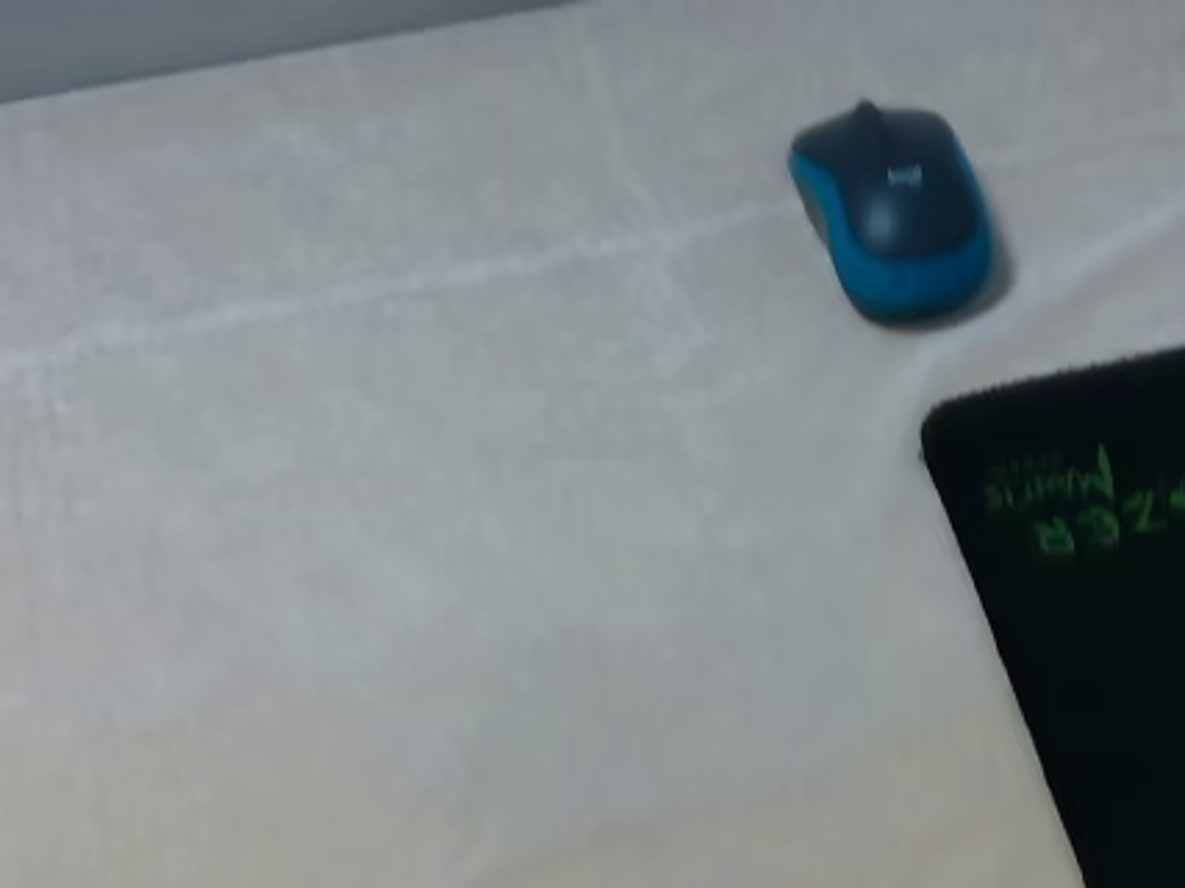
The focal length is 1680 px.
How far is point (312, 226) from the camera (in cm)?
59.0
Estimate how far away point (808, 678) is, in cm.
48.2
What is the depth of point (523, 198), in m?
0.595
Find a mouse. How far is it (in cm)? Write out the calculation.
Pixel: (886, 181)
Edges: (825, 244), (976, 174)
Size in pixels = sqrt((976 - 825)^2 + (244 - 174)^2) = 166 px
Actual size ≈ 5.4 cm
Depth = focal length * actual size / size in pixels = 1680 * 5.4 / 166 = 54.7 cm
